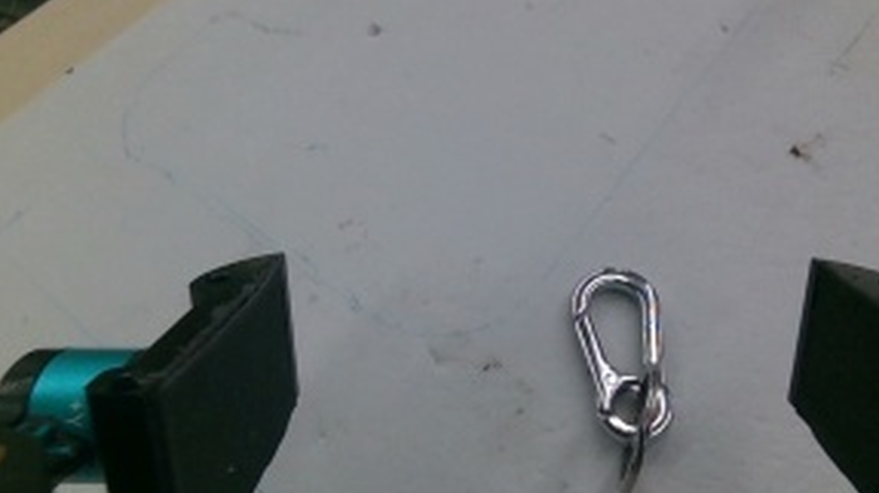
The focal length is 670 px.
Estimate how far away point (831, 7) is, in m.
0.232
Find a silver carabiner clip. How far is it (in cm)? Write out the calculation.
Position in the image: (632, 427)
Opposite edges: (610, 270), (636, 476)
Apparent size = √((636 - 610)² + (476 - 270)²) = 208 px
Actual size ≈ 5.6 cm
Distance from the camera = focal length × actual size / apparent size = 670 × 5.6 / 208 = 18.0 cm
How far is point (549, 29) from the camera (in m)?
0.242
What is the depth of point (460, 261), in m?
0.196
